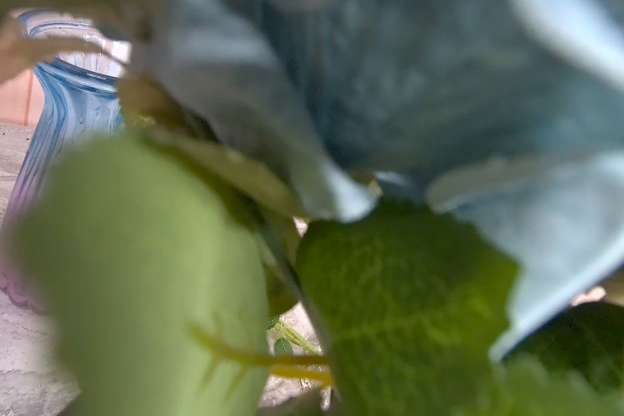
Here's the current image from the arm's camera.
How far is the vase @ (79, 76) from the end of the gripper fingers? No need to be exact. 21 centimetres
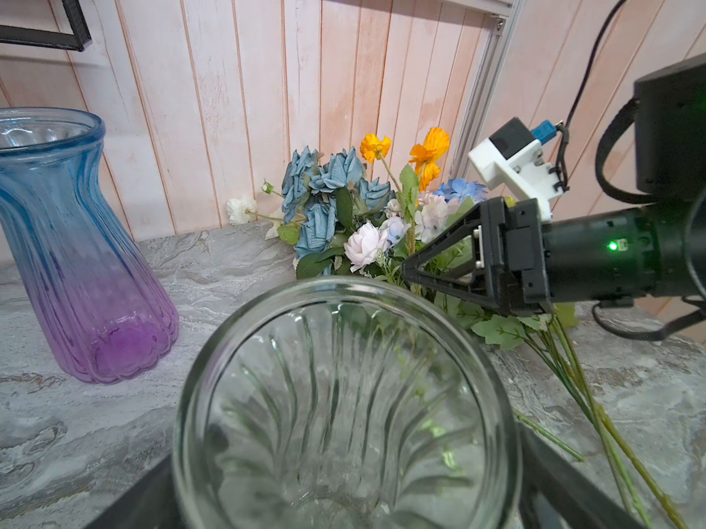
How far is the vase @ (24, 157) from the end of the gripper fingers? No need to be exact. 25 centimetres
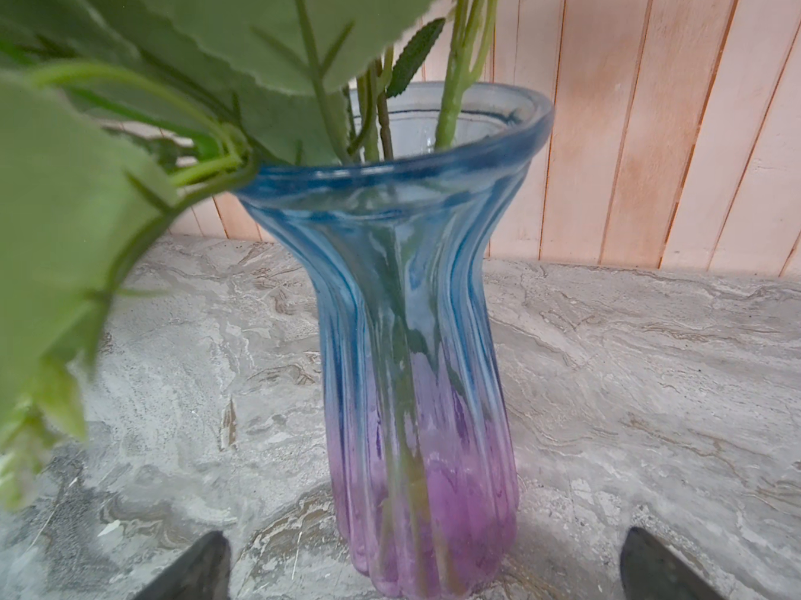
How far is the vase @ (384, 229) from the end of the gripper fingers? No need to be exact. 7 centimetres
